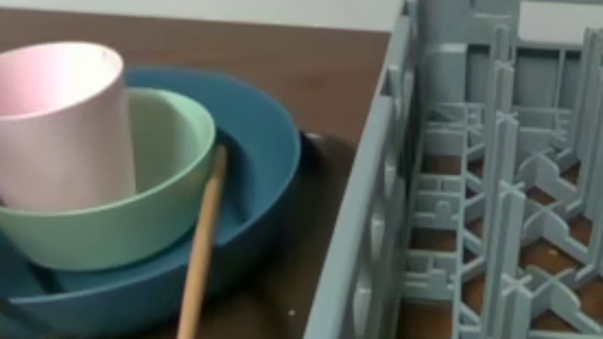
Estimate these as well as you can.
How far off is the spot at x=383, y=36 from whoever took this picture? 60.6 centimetres
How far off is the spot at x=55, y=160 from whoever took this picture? 33.5 centimetres
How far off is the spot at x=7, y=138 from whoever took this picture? 32.9 centimetres
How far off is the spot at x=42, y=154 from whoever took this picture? 33.3 centimetres
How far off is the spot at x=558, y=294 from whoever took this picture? 31.1 centimetres
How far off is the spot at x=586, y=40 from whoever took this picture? 41.4 centimetres
